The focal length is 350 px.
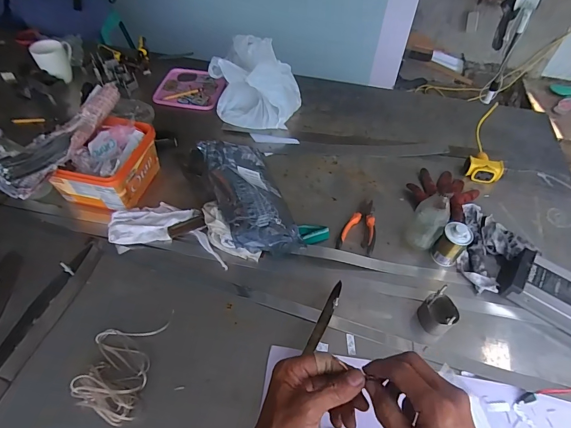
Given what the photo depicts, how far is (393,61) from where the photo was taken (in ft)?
6.157

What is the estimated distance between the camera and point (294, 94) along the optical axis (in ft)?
3.388

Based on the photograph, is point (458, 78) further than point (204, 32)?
Yes

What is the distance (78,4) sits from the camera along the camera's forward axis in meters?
1.332

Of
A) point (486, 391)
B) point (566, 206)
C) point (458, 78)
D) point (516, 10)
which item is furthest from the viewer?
point (458, 78)

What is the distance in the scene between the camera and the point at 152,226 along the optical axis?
75.0cm

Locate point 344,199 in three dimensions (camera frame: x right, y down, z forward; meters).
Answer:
(0.147, -0.035, 0.851)

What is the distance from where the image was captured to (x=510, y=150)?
3.292 ft

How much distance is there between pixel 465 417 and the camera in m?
0.285

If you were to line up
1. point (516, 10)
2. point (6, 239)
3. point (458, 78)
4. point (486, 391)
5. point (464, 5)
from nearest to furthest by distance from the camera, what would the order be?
point (486, 391) < point (6, 239) < point (516, 10) < point (464, 5) < point (458, 78)

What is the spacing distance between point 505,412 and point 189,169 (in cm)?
80.4

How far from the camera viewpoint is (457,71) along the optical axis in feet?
7.505

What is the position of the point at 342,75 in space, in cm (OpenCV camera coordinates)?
(33.1, -78.8, 197.9)

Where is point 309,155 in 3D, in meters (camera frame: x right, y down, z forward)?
(0.067, -0.157, 0.942)

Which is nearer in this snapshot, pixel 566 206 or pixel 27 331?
pixel 27 331

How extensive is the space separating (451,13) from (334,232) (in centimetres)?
222.1

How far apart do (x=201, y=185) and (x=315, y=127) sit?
38.0 centimetres

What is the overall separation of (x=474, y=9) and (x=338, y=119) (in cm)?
184.1

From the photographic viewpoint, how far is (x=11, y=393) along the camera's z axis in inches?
23.34

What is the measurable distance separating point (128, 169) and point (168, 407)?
0.461 metres

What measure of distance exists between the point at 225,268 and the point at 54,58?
32.24 inches

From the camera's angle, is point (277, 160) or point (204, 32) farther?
point (204, 32)

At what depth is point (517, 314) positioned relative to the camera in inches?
27.14
